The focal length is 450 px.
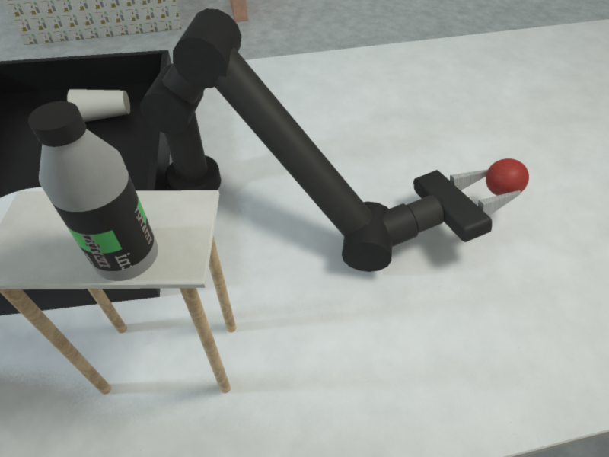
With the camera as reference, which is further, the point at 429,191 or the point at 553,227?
the point at 553,227

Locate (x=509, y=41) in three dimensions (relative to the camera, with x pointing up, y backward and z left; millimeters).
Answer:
(496, -1184, -544)

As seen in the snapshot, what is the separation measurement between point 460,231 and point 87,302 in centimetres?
56.8

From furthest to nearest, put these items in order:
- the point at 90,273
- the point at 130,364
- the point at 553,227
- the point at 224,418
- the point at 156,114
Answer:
the point at 553,227 → the point at 156,114 → the point at 130,364 → the point at 224,418 → the point at 90,273

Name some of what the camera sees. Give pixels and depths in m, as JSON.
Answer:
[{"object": "cup", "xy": [100, 103], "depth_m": 0.912}, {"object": "bottle", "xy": [93, 193], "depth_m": 0.302}]

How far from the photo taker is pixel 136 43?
242.3 cm

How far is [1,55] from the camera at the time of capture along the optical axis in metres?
2.34

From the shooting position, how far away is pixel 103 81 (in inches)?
40.47

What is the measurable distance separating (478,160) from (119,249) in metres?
0.74

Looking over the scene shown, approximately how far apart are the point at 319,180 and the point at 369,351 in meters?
0.25

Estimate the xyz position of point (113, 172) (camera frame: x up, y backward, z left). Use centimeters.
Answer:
(3.9, -30.9, 13.3)

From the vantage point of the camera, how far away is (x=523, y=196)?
2.710ft

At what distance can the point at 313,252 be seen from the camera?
2.439 feet

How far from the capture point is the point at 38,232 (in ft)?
1.35

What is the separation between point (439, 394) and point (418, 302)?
0.463 feet

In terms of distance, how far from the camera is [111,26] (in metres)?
2.43

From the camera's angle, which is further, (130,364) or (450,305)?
(450,305)

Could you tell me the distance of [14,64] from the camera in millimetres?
970
